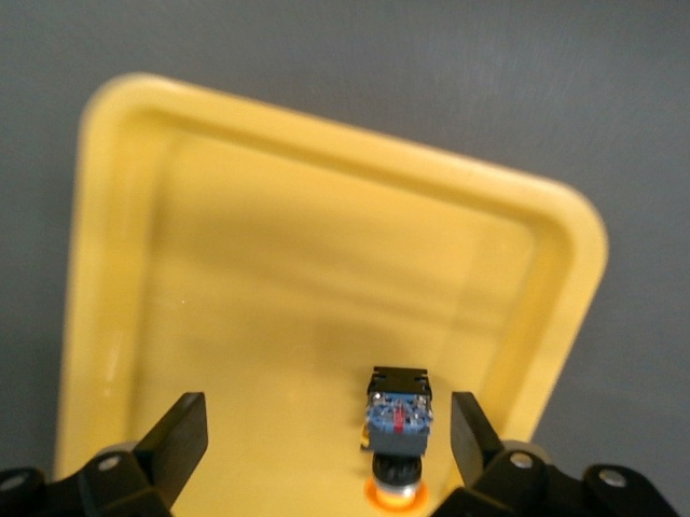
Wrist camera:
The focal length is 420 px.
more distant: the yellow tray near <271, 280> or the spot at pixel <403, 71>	the yellow tray near <271, 280>
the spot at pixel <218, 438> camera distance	11.0 inches
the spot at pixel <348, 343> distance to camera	9.9 inches
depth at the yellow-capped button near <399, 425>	8.9 inches
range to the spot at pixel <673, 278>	8.7 inches
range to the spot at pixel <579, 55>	7.9 inches
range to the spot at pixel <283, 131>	8.0 inches
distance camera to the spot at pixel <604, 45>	7.8 inches
